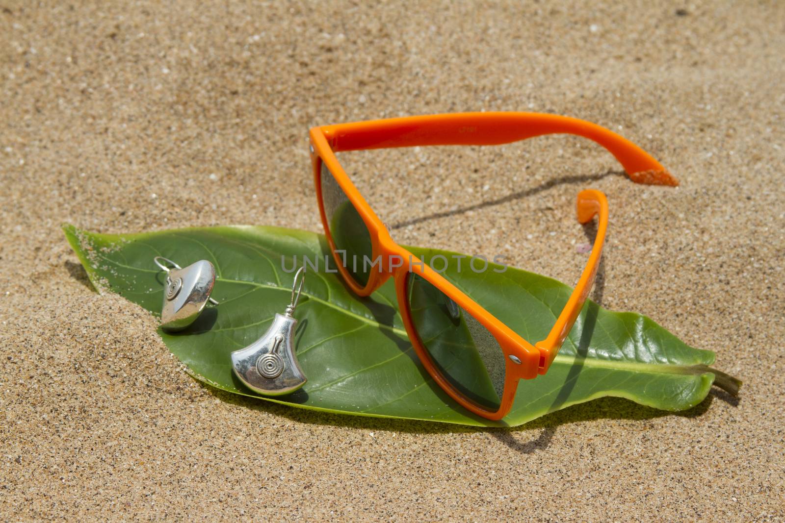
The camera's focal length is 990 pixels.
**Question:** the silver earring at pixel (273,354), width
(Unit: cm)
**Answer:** 2.7 centimetres

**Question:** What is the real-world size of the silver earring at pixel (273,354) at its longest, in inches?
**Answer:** 1.8 inches

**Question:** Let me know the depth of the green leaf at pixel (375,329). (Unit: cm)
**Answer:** 38.0 centimetres

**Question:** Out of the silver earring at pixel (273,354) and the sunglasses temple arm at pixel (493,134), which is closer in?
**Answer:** the silver earring

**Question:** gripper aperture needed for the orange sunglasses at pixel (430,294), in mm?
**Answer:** 120 millimetres

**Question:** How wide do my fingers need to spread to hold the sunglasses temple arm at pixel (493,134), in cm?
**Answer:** 1.4 centimetres

